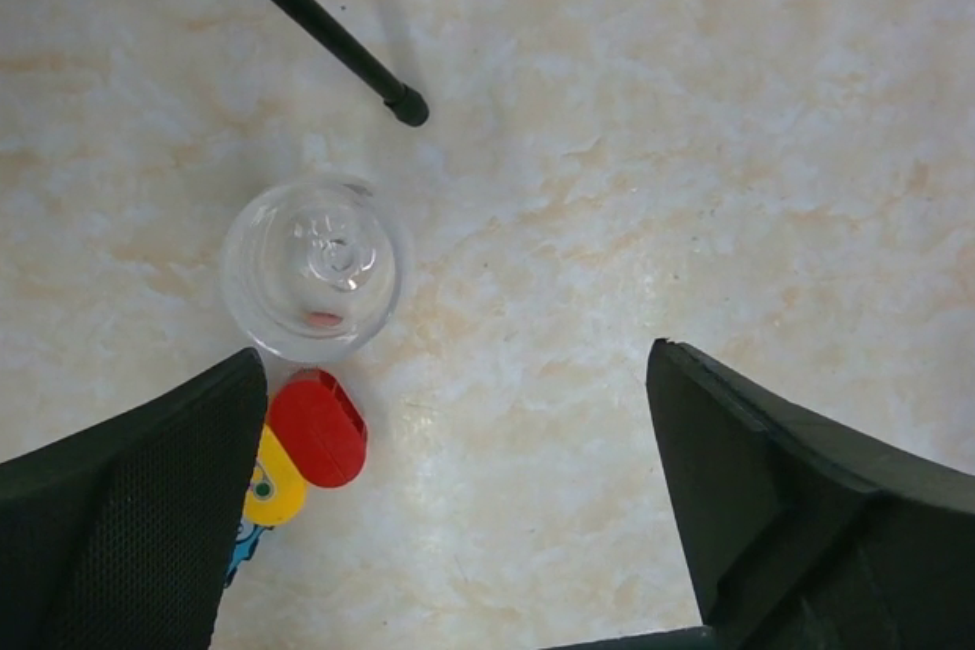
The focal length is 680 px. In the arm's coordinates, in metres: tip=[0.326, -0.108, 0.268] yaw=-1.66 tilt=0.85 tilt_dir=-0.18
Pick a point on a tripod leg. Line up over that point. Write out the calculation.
Tripod leg: at (387, 87)
Spot straight below the gripper: (419, 295)
Offset right in the image ≈ -0.019 m
Offset up in the image ≈ 0.110 m
Image right, in the arm's axes = (cos(yaw), sin(yaw)) = (cos(-1.66), sin(-1.66)) = (-0.089, -0.996)
Image up, in the arm's axes = (-sin(yaw), cos(yaw)) = (0.996, -0.089)
Move = offset right · image right + offset up · image up = -0.019 · (-0.089, -0.996) + 0.110 · (0.996, -0.089) = (0.111, 0.009) m
Target = tip + move = (0.326, -0.108) + (0.111, 0.009) = (0.437, -0.099) m
Distance to move = √(0.111² + 0.009²) = 0.111 m
Lined up before moving (within 0.02 m)? 0.111 ≥ 0.02, so no
